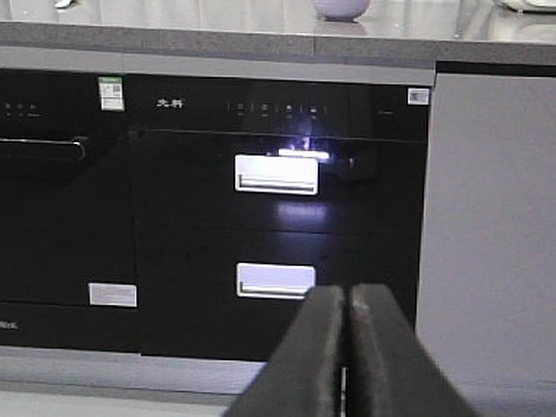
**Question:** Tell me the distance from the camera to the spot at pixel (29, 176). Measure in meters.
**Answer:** 1.51

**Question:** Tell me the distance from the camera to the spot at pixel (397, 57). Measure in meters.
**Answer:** 1.29

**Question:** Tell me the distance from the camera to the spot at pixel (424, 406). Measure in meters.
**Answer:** 0.08

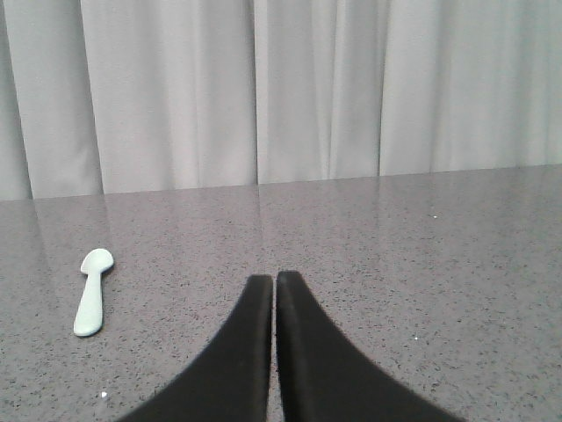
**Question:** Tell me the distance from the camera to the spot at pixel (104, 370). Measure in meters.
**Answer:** 0.32

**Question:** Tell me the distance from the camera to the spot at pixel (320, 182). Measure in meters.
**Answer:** 0.79

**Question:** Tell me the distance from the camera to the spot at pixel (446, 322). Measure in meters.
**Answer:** 0.36

